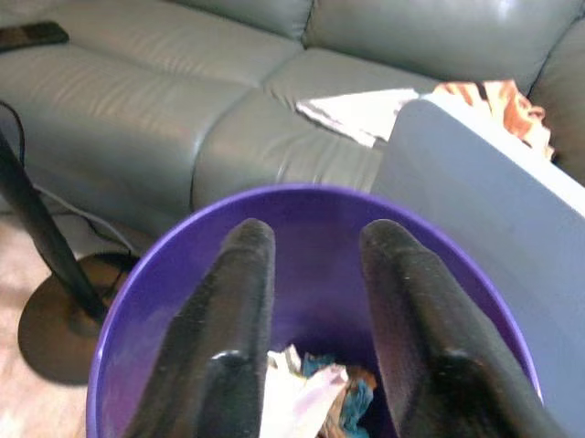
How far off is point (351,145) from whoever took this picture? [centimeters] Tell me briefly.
It's 60.4 cm away.
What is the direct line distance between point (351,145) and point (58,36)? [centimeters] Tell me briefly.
Roughly 62.7 cm.
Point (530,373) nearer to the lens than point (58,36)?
yes
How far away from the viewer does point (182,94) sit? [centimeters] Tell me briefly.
Roughly 63.1 cm from the viewpoint.
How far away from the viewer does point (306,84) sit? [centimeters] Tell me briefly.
Depth: 73.5 cm.
